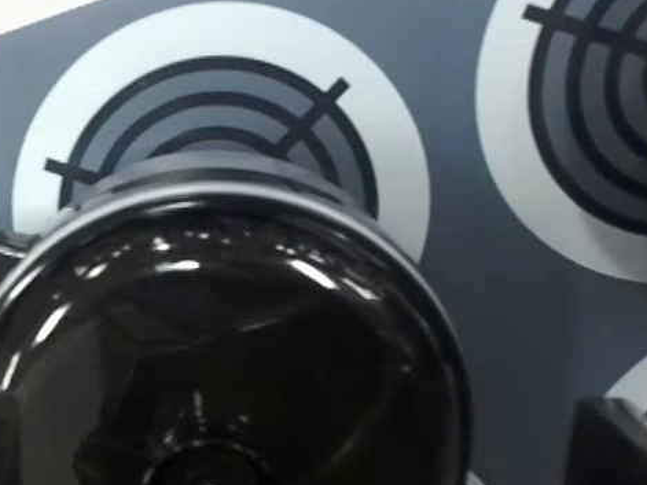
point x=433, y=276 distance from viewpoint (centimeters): 30.1
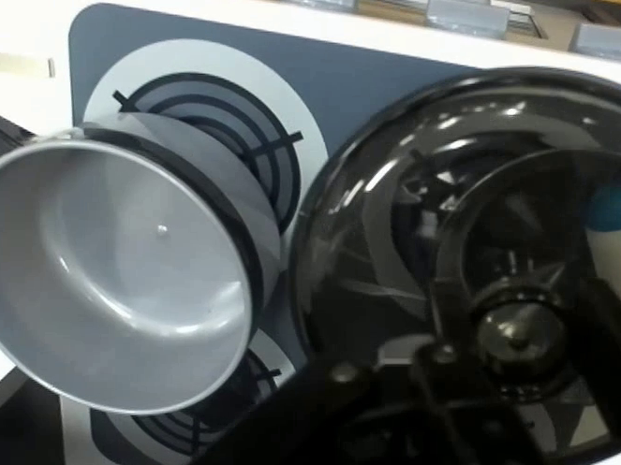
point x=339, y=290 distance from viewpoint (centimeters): 17.8
